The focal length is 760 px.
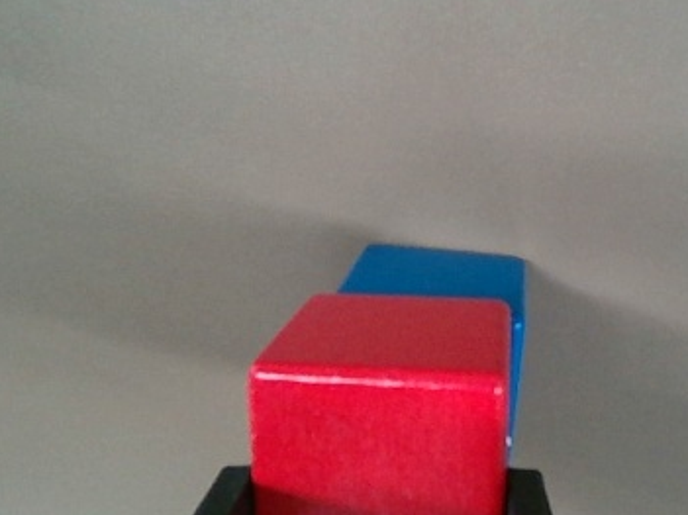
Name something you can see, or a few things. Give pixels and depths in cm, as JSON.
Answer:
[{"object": "red block", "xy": [379, 451], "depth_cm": 14.7}]

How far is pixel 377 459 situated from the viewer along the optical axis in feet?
0.48

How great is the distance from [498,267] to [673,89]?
72 mm

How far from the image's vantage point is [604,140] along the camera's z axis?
213 mm

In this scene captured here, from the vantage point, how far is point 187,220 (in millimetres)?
251

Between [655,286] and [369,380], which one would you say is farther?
[655,286]

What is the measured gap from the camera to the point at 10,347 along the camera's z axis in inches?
11.10

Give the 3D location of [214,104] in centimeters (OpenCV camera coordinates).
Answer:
(-3.9, -4.7, 23.7)

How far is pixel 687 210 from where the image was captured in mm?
214

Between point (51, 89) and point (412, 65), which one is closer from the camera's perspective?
point (412, 65)

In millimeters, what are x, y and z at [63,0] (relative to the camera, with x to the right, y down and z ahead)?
(-84, -78, 237)

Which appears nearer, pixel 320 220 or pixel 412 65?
pixel 412 65

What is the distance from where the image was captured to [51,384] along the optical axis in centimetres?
28.3

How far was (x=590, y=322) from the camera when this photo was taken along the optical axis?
0.23 meters

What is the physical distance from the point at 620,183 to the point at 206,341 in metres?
0.14

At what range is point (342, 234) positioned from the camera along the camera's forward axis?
0.24m

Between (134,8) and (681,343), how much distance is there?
196 mm

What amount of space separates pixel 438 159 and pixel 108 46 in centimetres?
10.6
